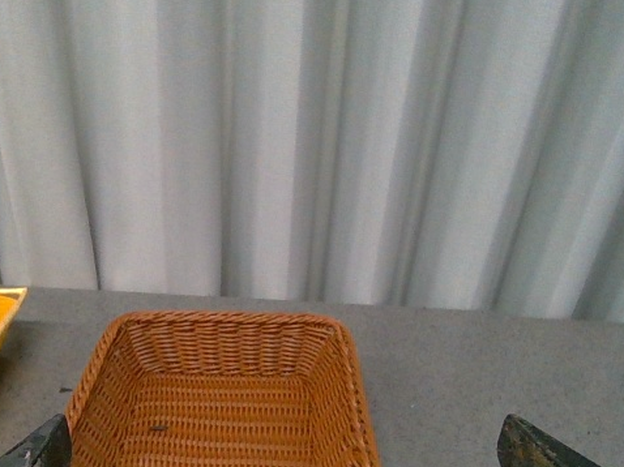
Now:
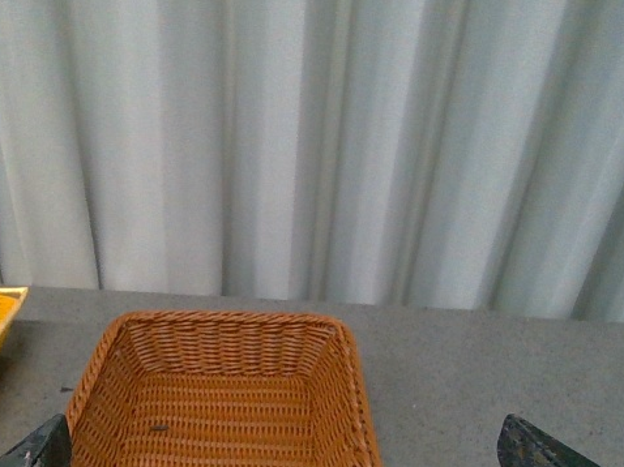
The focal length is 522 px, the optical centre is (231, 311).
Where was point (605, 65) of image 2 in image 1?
[601, 66]
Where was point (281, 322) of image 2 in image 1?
[280, 323]
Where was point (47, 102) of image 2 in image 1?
[46, 103]
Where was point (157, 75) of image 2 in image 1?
[155, 76]
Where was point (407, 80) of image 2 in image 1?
[405, 81]
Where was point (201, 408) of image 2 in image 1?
[200, 409]
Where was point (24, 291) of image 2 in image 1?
[23, 292]
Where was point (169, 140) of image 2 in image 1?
[167, 141]
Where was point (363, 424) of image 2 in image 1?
[362, 424]
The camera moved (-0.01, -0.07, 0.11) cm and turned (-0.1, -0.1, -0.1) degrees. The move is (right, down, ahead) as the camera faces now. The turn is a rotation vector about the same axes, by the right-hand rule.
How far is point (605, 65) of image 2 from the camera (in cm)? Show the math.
Same point in image 1: (601, 66)
Lens distortion: small
Corrected for the turn = (601, 66) rotated by (0.1, 0.1, 0.1) degrees = (603, 65)
Shift in x = 603 - 605 = -2 px, too small to triangulate
Depth ≈ 54.1 cm
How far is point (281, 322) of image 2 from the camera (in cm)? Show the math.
Same point in image 1: (280, 323)
Lens distortion: small
Corrected for the turn = (280, 323) rotated by (0.1, 0.1, 0.1) degrees = (281, 322)
Shift in x = 281 - 281 = 0 px, too small to triangulate
Depth ≈ 52.6 cm
